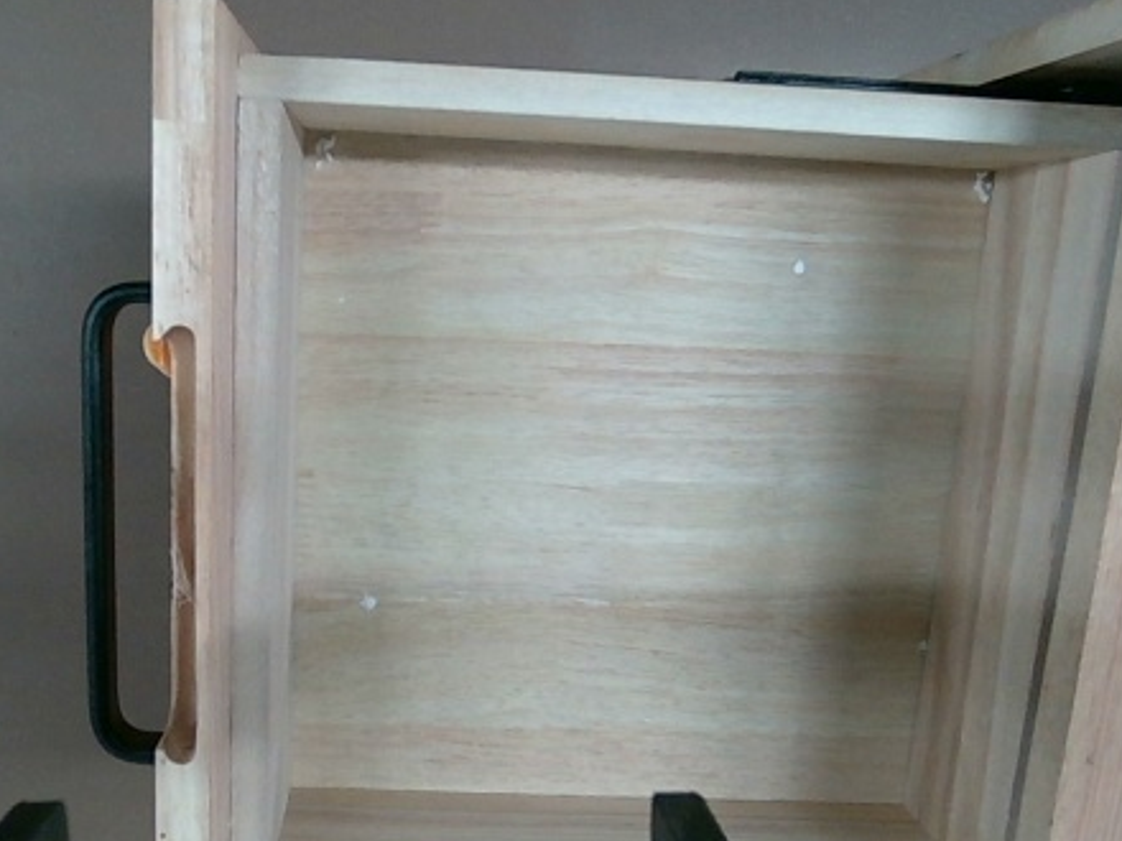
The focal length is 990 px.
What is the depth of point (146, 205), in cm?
56.8
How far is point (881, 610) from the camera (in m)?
0.402
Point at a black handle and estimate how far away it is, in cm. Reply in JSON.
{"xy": [133, 742], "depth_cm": 34.6}
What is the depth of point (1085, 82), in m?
0.314
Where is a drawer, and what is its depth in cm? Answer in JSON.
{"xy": [643, 434], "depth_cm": 38.6}
